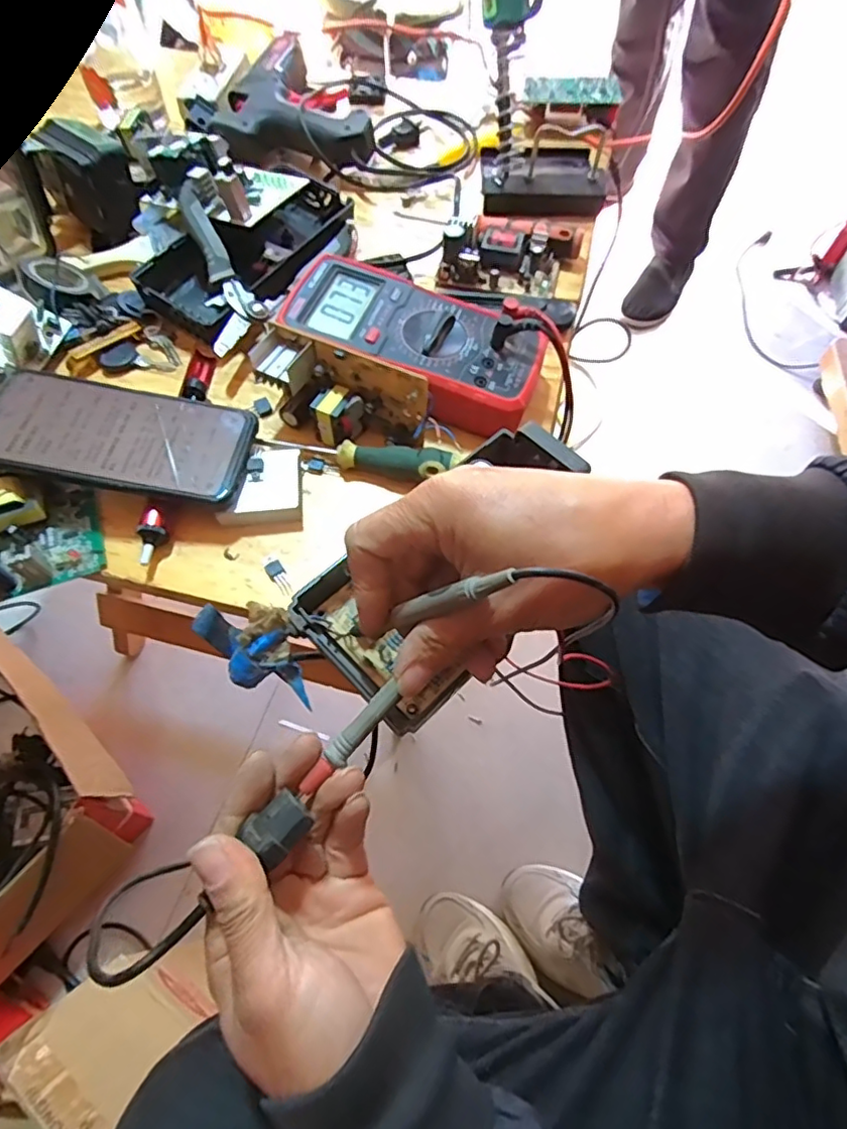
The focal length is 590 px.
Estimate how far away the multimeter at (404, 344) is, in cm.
41.7
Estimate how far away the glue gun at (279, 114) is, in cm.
57.9
